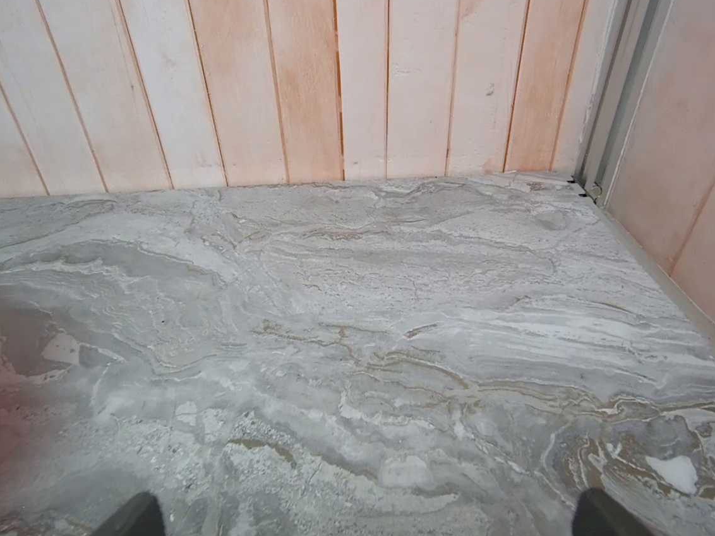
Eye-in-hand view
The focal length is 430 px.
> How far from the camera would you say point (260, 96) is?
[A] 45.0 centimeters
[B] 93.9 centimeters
[A]
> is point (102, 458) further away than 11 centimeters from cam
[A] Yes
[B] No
[A]
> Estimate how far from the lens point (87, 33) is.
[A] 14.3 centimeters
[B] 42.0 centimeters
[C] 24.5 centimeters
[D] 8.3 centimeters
[B]
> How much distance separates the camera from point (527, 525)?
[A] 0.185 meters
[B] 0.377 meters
[A]
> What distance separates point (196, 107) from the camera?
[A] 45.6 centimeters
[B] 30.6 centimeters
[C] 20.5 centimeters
[A]
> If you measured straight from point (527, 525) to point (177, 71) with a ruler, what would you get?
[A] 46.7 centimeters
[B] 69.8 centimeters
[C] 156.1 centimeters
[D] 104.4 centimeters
[A]
